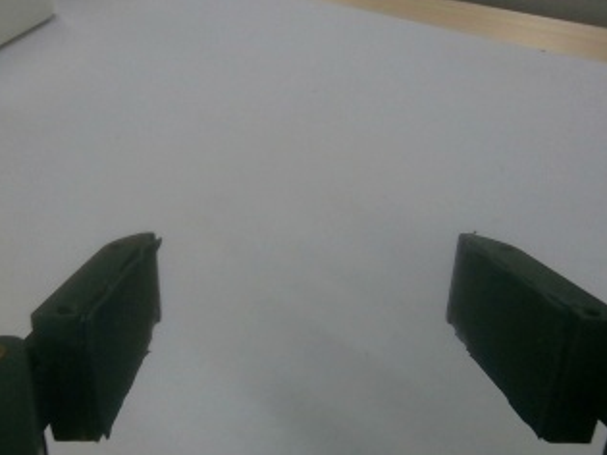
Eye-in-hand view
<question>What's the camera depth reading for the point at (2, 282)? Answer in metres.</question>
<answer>roughly 0.205 m</answer>
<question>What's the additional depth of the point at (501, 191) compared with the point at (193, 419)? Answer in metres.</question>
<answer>roughly 0.074 m</answer>
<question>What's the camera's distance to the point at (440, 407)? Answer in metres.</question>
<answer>roughly 0.171 m</answer>
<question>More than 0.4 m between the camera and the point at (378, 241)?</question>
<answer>no</answer>
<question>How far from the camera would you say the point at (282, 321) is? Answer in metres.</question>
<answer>roughly 0.193 m</answer>
